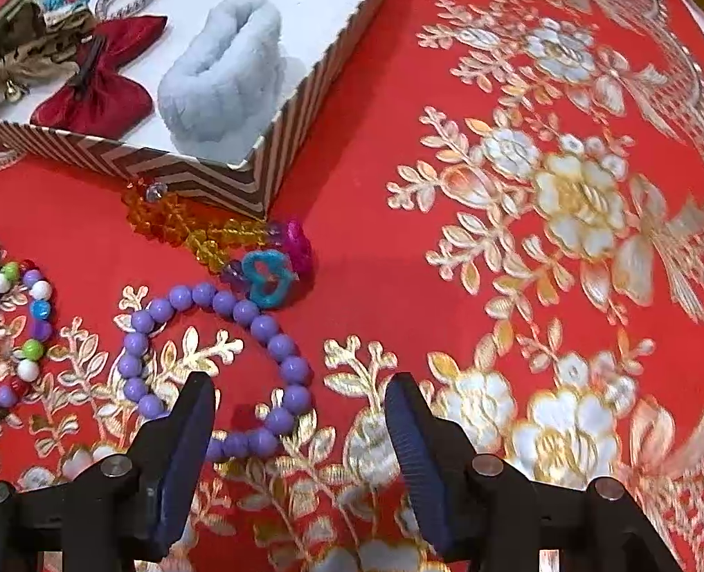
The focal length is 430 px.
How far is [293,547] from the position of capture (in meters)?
0.123

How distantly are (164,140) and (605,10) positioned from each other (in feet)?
1.046

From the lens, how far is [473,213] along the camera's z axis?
0.166 m

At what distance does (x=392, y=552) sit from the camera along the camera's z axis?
12.2 centimetres

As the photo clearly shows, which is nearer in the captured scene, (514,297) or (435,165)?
(514,297)

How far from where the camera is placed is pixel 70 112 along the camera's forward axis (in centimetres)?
17.6

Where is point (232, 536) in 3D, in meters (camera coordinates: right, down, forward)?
(-0.038, 0.086, 0.124)

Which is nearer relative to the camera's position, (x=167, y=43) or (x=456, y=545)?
(x=456, y=545)

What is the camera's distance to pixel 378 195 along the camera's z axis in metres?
0.170

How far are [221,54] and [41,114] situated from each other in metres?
0.131

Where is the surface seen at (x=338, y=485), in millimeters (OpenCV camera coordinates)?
(-3, 66, 131)

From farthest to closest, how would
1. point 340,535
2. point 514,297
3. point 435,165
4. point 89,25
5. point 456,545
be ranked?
point 89,25, point 435,165, point 514,297, point 340,535, point 456,545

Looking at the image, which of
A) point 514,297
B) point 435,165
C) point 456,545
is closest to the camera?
point 456,545

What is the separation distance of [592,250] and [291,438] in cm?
14.0

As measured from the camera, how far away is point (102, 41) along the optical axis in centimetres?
19.0

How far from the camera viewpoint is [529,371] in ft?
0.469

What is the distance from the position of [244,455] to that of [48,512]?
0.076 m

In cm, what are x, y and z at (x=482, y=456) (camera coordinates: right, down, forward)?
(2.8, 3.5, 8.2)

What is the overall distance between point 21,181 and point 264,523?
0.216 m

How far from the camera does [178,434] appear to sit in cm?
8.5

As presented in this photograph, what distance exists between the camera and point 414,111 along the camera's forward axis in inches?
7.34

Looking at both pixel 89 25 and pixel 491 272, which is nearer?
pixel 491 272

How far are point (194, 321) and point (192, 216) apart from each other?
0.041 metres
